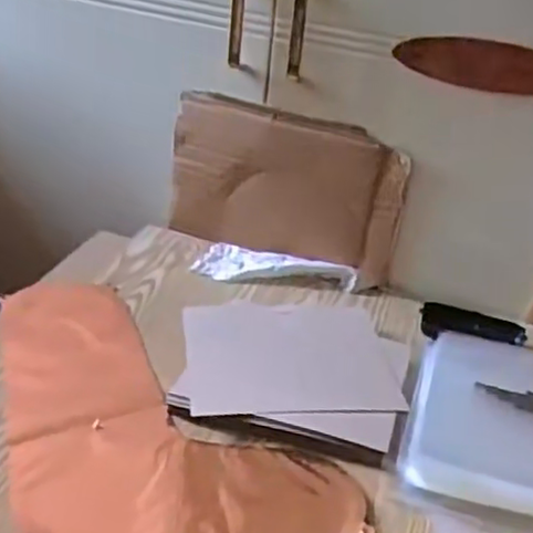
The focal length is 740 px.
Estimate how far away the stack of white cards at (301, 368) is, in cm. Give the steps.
Edge pixels: (184, 343), (402, 386)
Actual span ≈ 20.8 cm
Apparent span = √((402 − 184)² + (386 − 343)²) = 222 px
Depth = focal length × actual span ÷ apparent span = 740 × 20.8 ÷ 222 = 69.3 cm
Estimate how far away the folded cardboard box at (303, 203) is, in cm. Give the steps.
Edge pixels: (173, 166), (399, 219)
Actual span ≈ 27.2 cm
Apparent span = √((399 − 173)² + (219 − 166)²) = 232 px
Depth = focal length × actual span ÷ apparent span = 740 × 27.2 ÷ 232 = 86.8 cm
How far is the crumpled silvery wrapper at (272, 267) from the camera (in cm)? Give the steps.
Edge pixels: (197, 259), (354, 287)
Actual span ≈ 18.4 cm
Apparent span = √((354 − 197)² + (287 − 259)²) = 159 px
Depth = focal length × actual span ÷ apparent span = 740 × 18.4 ÷ 159 = 85.6 cm
